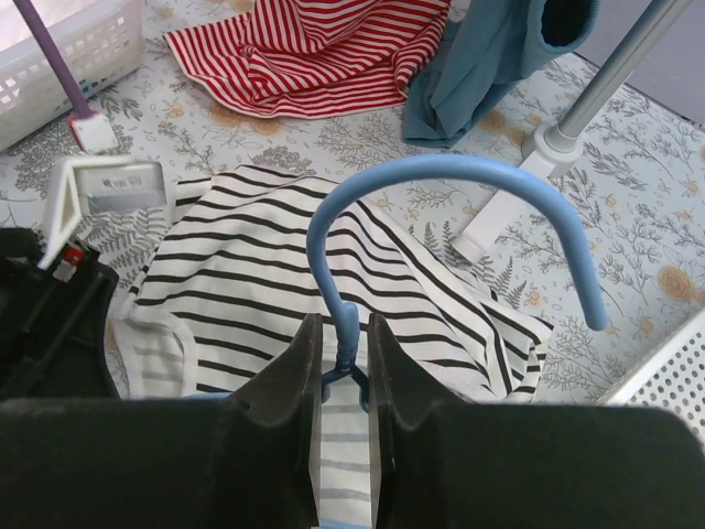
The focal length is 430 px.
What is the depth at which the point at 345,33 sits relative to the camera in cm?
43.9

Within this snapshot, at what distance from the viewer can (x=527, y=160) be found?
1.491ft

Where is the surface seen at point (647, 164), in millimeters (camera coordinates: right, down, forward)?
(347, -123, 505)

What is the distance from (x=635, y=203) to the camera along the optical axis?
47.9cm

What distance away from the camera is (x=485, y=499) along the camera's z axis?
0.03 metres

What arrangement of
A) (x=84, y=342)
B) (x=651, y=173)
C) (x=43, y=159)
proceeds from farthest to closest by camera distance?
(x=651, y=173), (x=43, y=159), (x=84, y=342)

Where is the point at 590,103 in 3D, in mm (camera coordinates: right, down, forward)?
(225, -157, 405)

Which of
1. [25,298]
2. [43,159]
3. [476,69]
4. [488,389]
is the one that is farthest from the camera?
[43,159]

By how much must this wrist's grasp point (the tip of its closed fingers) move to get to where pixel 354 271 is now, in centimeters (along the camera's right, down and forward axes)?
(0.2, -1.7, 19.9)

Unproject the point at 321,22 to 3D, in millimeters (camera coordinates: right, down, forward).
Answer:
(-30, -231, 402)

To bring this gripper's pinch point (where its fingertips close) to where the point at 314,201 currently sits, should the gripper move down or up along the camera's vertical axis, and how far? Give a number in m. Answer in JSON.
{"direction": "up", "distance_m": 0.076}

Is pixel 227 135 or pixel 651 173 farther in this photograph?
pixel 651 173

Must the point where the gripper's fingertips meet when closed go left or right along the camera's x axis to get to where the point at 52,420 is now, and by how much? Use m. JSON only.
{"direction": "left", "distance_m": 0.022}

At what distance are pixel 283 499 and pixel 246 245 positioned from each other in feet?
0.95

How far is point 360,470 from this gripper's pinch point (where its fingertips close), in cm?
15.1

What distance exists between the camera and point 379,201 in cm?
43.1

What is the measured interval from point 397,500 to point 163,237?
36.8 cm

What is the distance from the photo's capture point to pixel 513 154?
480 millimetres

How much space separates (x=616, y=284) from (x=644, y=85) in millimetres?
314

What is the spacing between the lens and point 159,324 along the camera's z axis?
0.35m

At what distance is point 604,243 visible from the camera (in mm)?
452

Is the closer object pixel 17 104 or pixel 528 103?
pixel 17 104

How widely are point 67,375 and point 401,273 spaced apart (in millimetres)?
240

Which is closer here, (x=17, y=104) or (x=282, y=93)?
(x=17, y=104)

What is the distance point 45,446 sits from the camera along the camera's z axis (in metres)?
0.03

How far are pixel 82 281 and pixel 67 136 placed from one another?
0.901 feet

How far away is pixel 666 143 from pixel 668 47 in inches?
4.65
